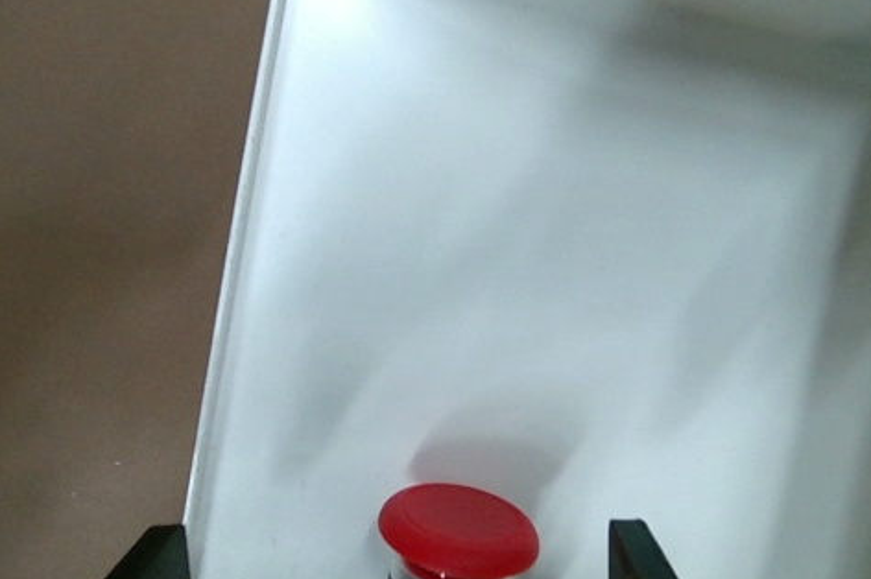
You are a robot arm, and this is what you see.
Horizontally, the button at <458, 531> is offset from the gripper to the right.
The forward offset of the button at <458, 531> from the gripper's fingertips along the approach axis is 0.5 centimetres.
